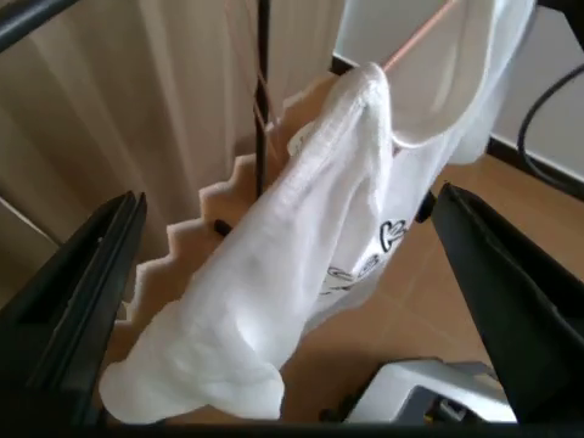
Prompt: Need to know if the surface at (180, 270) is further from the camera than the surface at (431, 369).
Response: Yes.

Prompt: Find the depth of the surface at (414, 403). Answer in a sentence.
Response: That's 3.4 feet.

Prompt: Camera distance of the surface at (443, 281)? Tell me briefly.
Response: 4.6 feet.

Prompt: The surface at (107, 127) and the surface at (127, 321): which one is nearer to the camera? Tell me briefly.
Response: Closer: the surface at (107, 127)

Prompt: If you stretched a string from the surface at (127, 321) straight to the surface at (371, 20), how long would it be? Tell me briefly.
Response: Looks like 4.2 feet.

